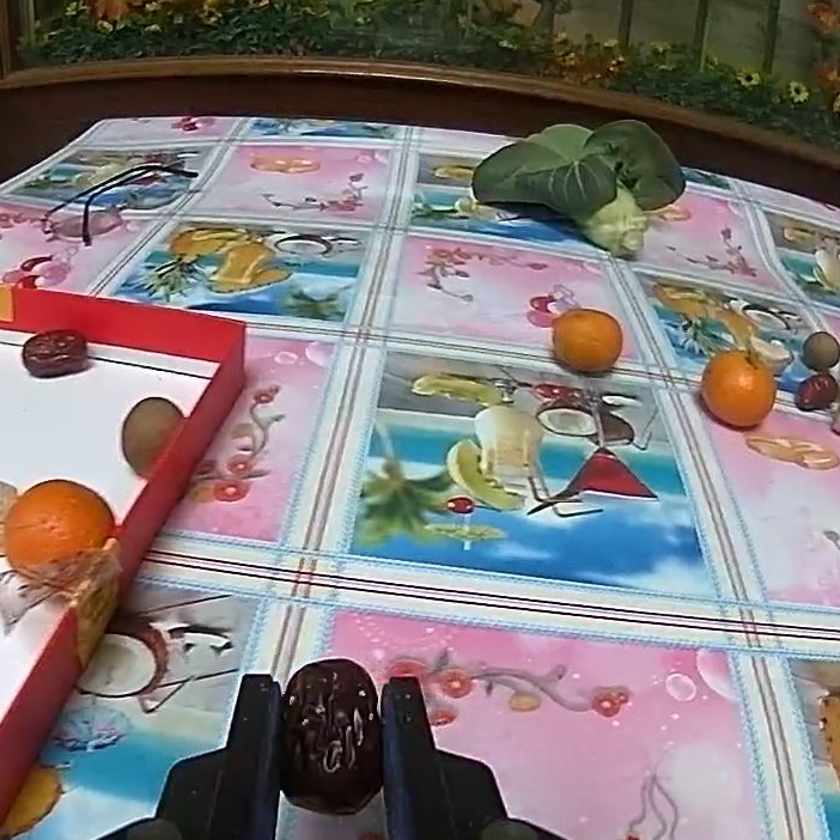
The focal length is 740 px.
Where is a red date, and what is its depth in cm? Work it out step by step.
Position in the image: (330, 742)
Edges: (333, 658), (333, 815)
Size in pixels = 815 - 658 = 157 px
Actual size ≈ 2.6 cm
Depth = focal length × actual size / size in pixels = 740 × 2.6 / 157 = 12.3 cm
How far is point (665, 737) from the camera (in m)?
0.18
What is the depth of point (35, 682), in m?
0.16
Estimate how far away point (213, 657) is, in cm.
19.8
